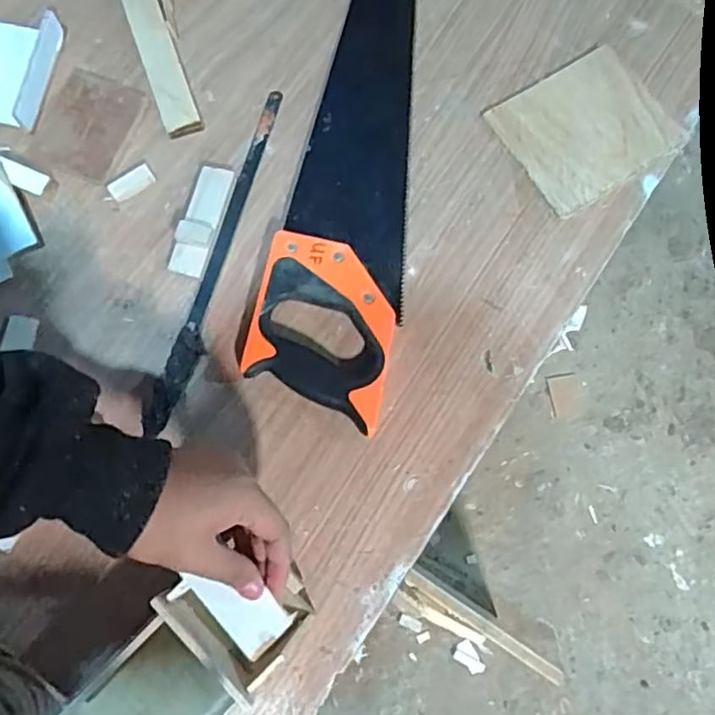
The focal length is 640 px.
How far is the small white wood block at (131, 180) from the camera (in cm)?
54.2
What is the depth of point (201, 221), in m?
0.523
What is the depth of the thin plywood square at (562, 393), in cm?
128.4
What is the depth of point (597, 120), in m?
0.559
